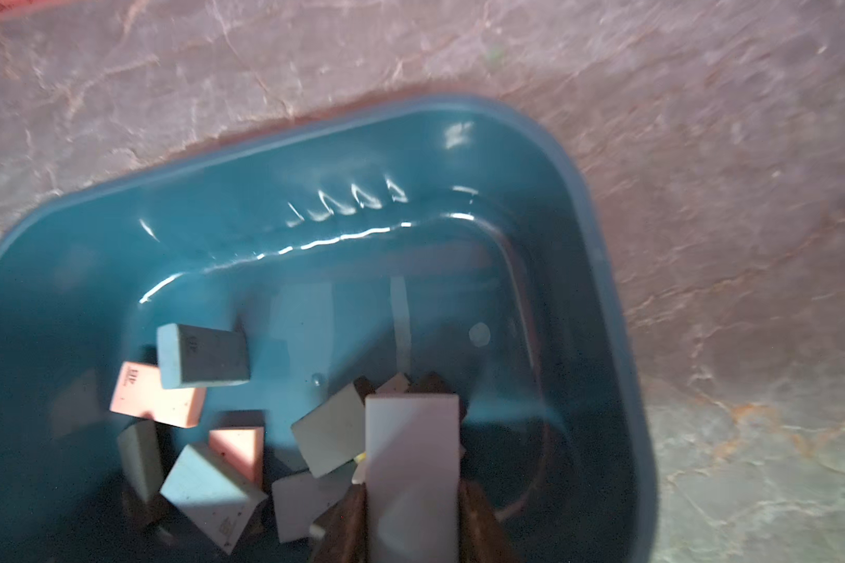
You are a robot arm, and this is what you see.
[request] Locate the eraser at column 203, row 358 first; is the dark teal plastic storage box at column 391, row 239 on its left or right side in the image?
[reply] Right.
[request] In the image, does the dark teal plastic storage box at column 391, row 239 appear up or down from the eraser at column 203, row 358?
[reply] Up.
